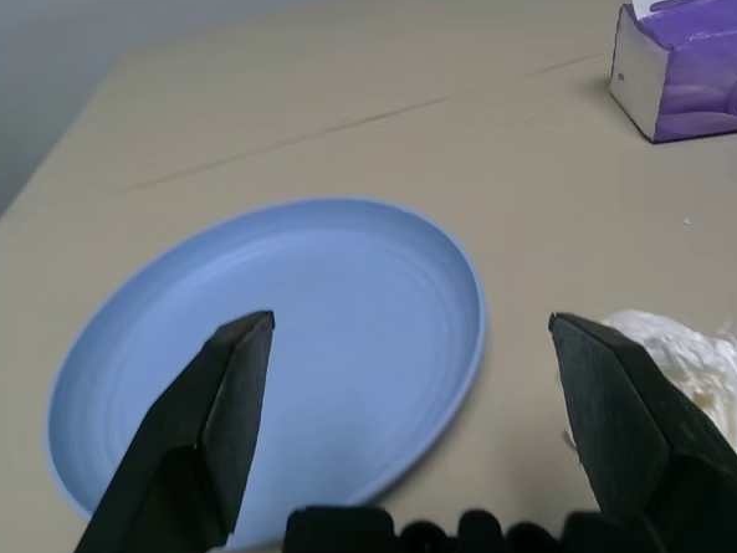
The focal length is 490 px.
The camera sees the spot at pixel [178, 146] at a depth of 49.1 centimetres.
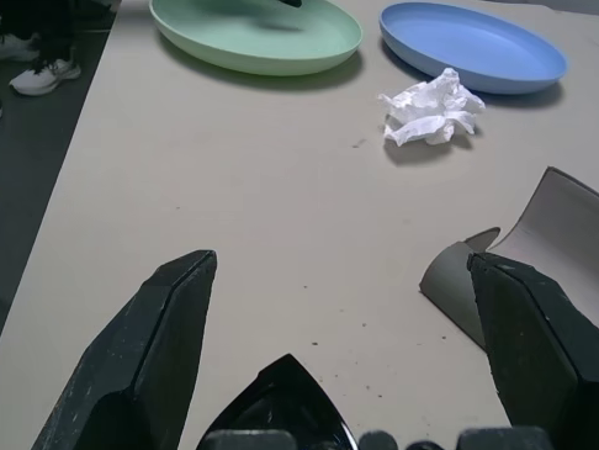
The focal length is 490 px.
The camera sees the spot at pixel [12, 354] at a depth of 17.4 centimetres.
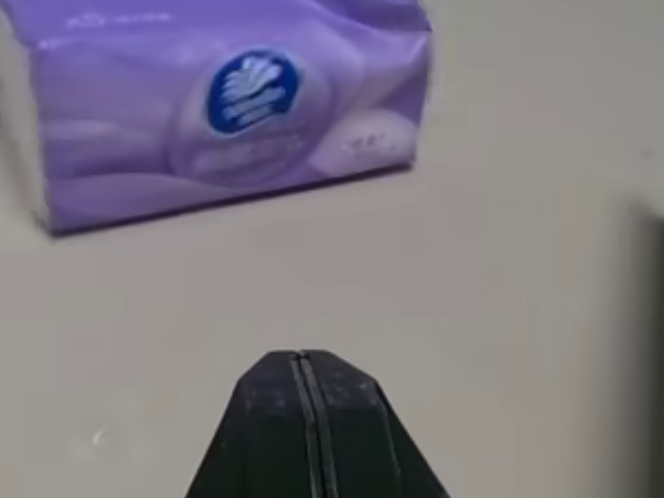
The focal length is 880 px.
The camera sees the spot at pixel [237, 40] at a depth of 23.1 centimetres.
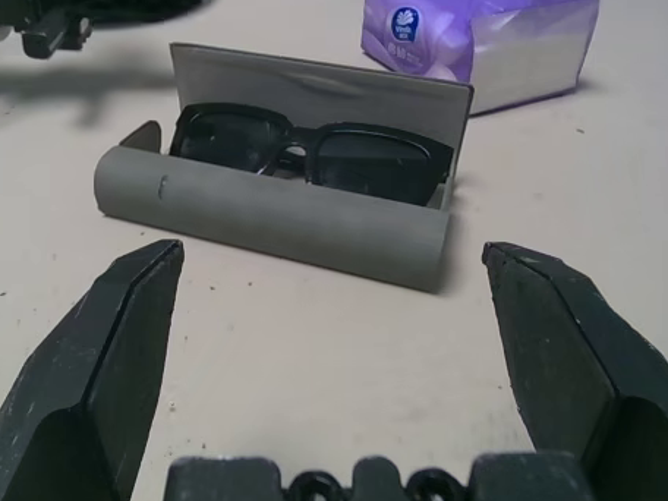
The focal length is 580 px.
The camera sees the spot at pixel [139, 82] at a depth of 36.0 centimetres.
